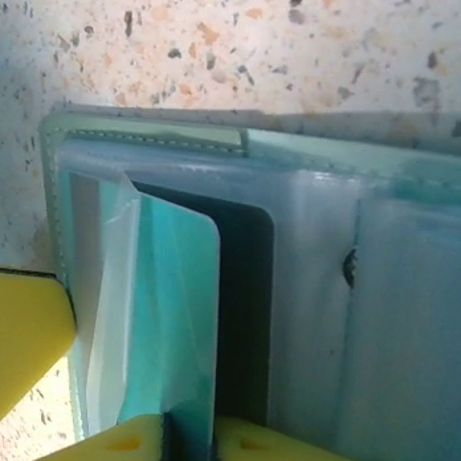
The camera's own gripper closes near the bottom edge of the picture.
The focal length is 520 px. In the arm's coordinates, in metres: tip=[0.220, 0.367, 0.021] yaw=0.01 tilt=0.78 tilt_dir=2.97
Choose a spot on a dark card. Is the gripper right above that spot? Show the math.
Dark card: at (244, 311)
Spot straight below the gripper: (189, 443)
Gap right in the image ~ 0.007 m
Gap up in the image ~ 0.027 m
Image right, in the arm's axes = (cos(yaw), sin(yaw)) = (cos(0.01), sin(0.01)) = (1.000, 0.010)
Image up, in the arm's axes = (-sin(yaw), cos(yaw)) = (-0.010, 1.000)
Move = gap right * image right + gap up * image up = 0.007 * (1.000, 0.010) + 0.027 * (-0.010, 1.000) = (0.007, 0.027) m
Goal = tip + move = (0.220, 0.367) + (0.007, 0.027) = (0.227, 0.394) m
Distance to move = sqrt(0.007**2 + 0.027**2) = 0.028 m
Lined up (within 0.02 m)? 0.028 >= 0.02, so no
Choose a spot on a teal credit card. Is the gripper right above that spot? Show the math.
Teal credit card: at (183, 311)
Spot straight below the gripper: (189, 443)
Gap right in the image ~ -0.002 m
Gap up in the image ~ 0.026 m
Image right, in the arm's axes = (cos(yaw), sin(yaw)) = (cos(0.01), sin(0.01)) = (1.000, 0.010)
Image up, in the arm's axes = (-sin(yaw), cos(yaw)) = (-0.010, 1.000)
Move = gap right * image right + gap up * image up = -0.002 * (1.000, 0.010) + 0.026 * (-0.010, 1.000) = (-0.002, 0.026) m
Goal = tip + move = (0.220, 0.367) + (-0.002, 0.026) = (0.218, 0.393) m
Distance to move = sqrt((-0.002)**2 + 0.026**2) = 0.026 m
Lined up (within 0.02 m)? 0.026 >= 0.02, so no
